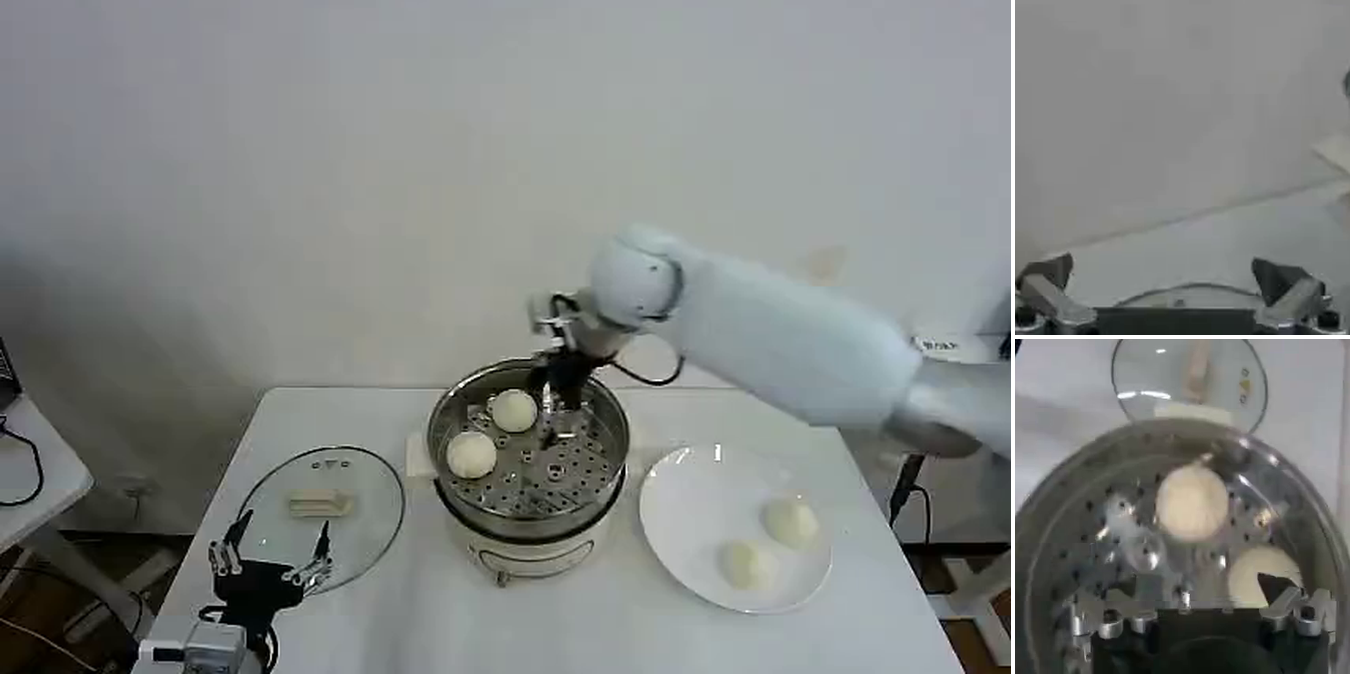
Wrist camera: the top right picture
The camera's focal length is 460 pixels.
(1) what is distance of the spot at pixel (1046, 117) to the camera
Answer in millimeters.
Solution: Roughly 661 millimeters from the viewpoint.
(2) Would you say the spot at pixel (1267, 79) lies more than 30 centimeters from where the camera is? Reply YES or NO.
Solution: YES
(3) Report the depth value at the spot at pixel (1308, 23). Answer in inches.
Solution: About 24.3 inches from the camera.
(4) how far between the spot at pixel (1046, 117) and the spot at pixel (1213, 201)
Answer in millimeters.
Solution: Close to 282 millimeters.
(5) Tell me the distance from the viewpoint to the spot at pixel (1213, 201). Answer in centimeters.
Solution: About 72.1 centimeters.
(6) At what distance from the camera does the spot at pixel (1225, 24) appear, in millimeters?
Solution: Maybe 615 millimeters.
